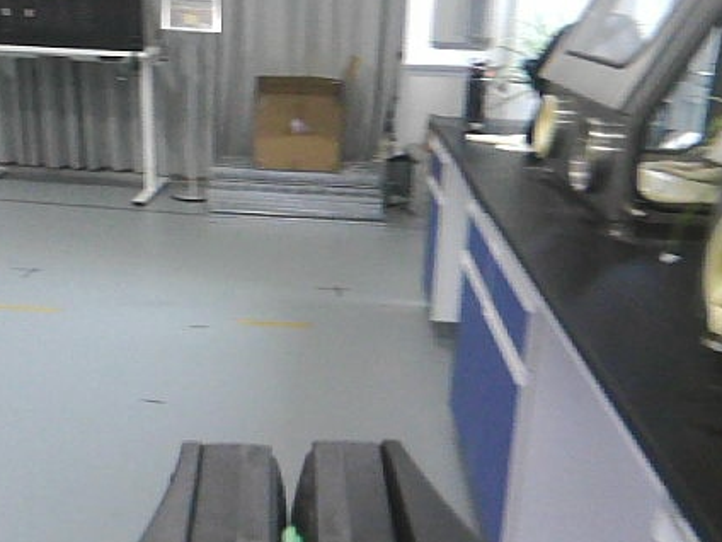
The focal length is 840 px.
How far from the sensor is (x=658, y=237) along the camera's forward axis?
1.601 m

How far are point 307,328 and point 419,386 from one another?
0.565 metres

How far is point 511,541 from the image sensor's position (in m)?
1.616

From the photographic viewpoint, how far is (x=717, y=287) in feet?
3.299

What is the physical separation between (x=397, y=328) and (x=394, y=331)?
2.7 cm

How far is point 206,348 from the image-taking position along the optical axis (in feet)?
9.222

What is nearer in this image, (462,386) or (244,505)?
(244,505)

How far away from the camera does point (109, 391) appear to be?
245.6 cm

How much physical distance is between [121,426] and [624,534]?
4.298 ft

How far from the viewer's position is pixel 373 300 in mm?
3398

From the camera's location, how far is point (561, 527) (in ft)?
5.258

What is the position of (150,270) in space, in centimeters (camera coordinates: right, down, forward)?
(-89.7, -0.4, 353.6)

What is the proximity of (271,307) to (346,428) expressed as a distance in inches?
38.62

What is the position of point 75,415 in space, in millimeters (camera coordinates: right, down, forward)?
(-795, 403, 2294)

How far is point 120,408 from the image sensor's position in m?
2.359

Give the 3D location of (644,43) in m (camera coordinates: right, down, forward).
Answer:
(0.512, -0.414, 1.599)

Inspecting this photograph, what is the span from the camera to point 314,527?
0.314ft

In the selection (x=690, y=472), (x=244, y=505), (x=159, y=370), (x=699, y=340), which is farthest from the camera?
(x=159, y=370)

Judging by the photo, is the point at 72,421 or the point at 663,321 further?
the point at 72,421

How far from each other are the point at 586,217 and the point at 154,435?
124.6 cm

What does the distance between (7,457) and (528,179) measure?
1470mm

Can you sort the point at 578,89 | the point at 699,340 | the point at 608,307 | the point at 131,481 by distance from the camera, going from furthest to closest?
the point at 131,481 → the point at 578,89 → the point at 608,307 → the point at 699,340

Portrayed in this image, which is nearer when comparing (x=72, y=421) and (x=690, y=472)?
(x=690, y=472)
